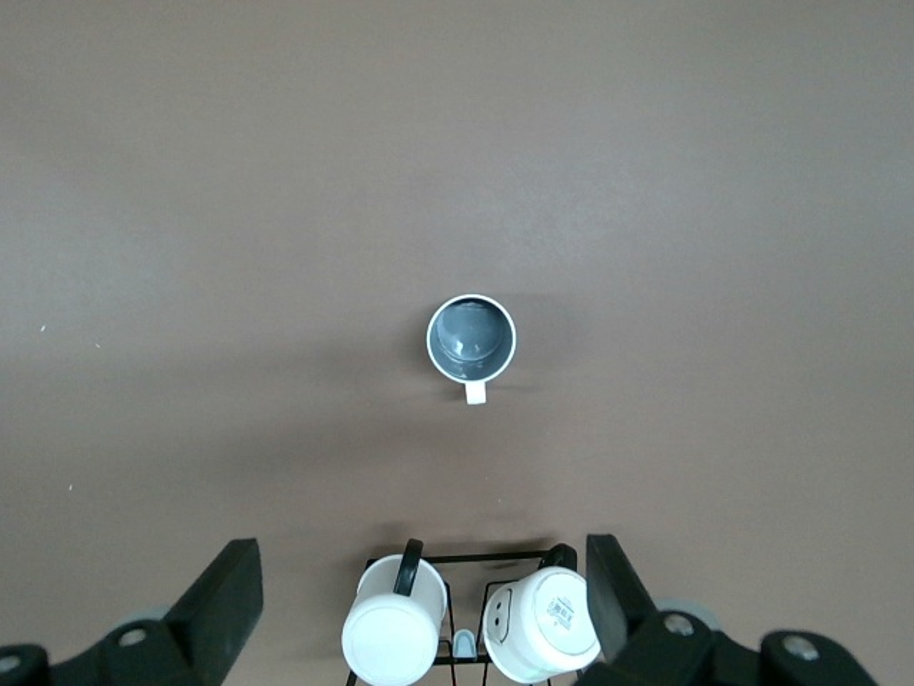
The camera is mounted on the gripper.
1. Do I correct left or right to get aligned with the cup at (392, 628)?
left
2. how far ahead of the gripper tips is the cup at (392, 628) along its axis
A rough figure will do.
0.30 m
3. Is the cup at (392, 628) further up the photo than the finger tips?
no
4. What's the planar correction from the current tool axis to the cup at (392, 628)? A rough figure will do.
left by 0.05 m, then down by 0.23 m
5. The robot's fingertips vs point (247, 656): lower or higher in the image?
higher
